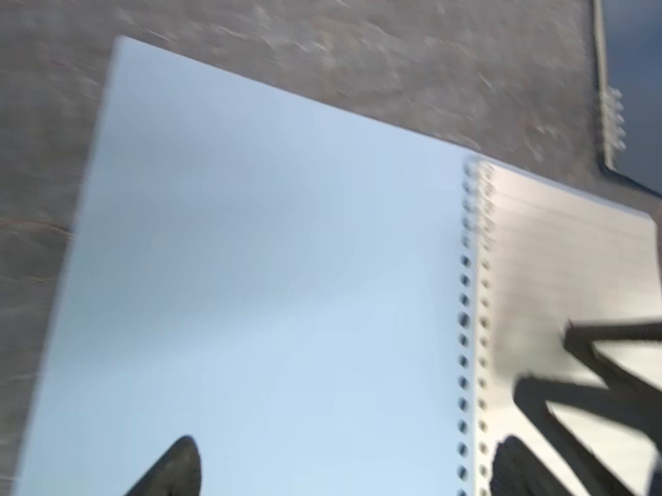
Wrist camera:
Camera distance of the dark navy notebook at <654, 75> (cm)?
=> It's roughly 33.8 centimeters from the lens.
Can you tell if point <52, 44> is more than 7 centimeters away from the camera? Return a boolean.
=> true
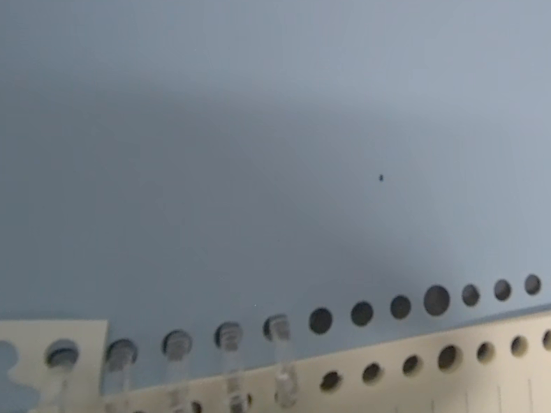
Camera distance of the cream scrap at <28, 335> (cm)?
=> It's roughly 10.6 centimeters from the lens.
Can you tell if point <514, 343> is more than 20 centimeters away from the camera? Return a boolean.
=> false
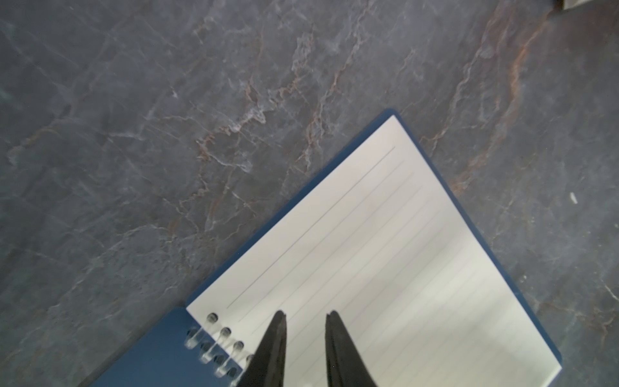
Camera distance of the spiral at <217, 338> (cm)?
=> It's roughly 11.3 centimeters from the lens.
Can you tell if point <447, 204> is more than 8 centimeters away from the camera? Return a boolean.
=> true
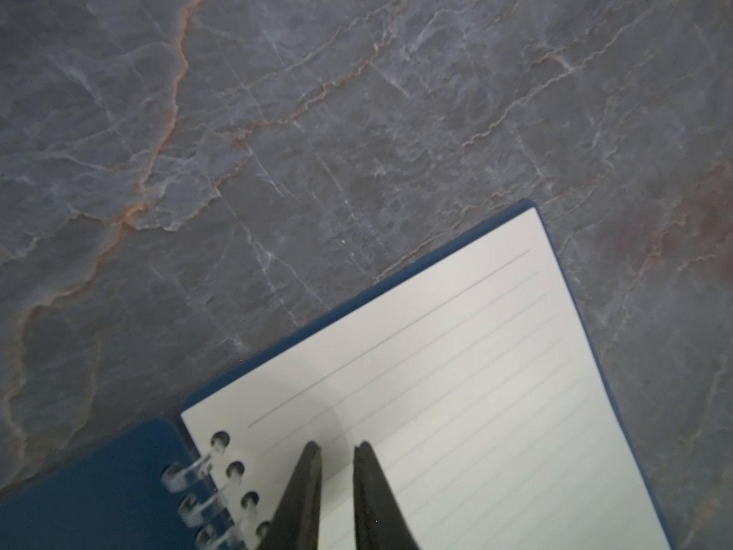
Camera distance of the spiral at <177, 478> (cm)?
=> It's roughly 8.3 centimeters from the lens.
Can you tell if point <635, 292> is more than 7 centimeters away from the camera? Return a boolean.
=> true
